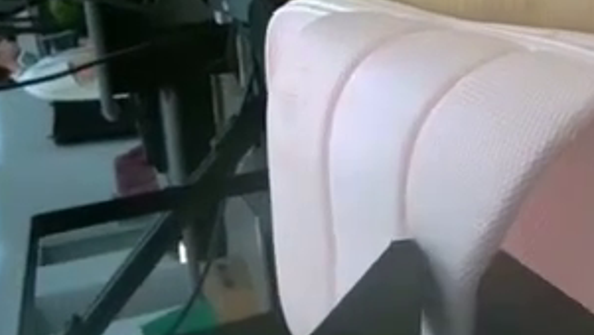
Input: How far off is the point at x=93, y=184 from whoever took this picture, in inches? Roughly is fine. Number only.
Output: 227
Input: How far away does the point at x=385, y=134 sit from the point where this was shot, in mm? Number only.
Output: 113
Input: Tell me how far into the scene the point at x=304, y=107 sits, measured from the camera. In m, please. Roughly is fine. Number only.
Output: 0.15
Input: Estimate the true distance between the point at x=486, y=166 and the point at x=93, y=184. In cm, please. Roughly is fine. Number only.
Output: 593
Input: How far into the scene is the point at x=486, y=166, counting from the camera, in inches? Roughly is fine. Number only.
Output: 4
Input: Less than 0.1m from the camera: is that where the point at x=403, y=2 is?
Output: nope
